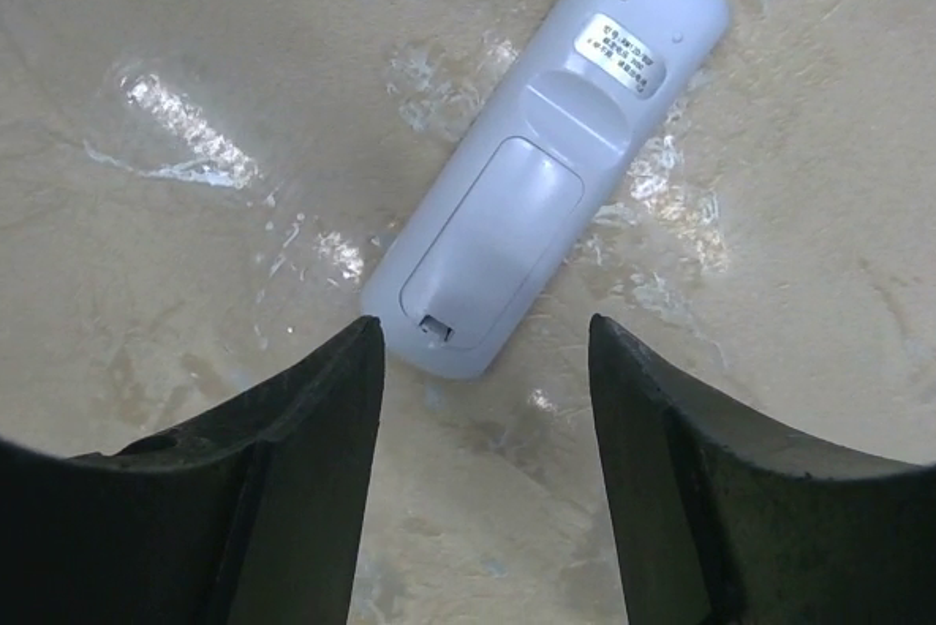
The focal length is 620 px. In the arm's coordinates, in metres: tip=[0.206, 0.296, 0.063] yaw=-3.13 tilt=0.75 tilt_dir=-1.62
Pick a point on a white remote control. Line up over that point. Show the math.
White remote control: pixel (639, 16)
Spot straight below the gripper: (481, 303)
Offset right in the picture ≈ 0.044 m
Offset up in the picture ≈ 0.080 m
Picture right, in the arm's axes = (cos(yaw), sin(yaw)) = (cos(-3.13), sin(-3.13)) = (-1.000, -0.012)
Picture up, in the arm's axes = (-sin(yaw), cos(yaw)) = (0.012, -1.000)
Move = offset right × picture right + offset up × picture up = 0.044 × (-1.000, -0.012) + 0.080 × (0.012, -1.000) = (-0.043, -0.081) m
Goal = tip + move = (0.206, 0.296) + (-0.043, -0.081) = (0.163, 0.215) m
Distance to move = √((-0.043)² + (-0.081)²) = 0.092 m
Lined up to begin with (within 0.02 m)? 0.092 ≥ 0.02, so no
